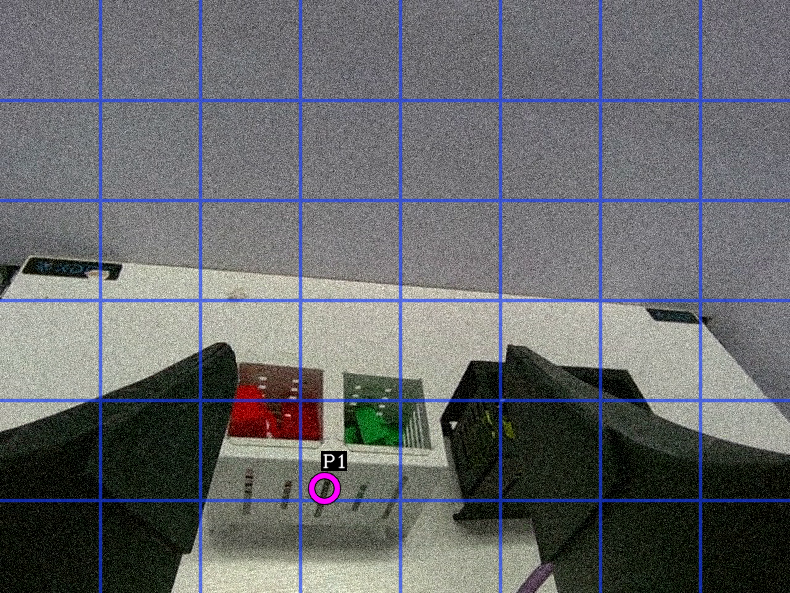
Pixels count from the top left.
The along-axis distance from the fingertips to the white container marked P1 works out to 5 cm.
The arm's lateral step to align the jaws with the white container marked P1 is 5 cm to the left.
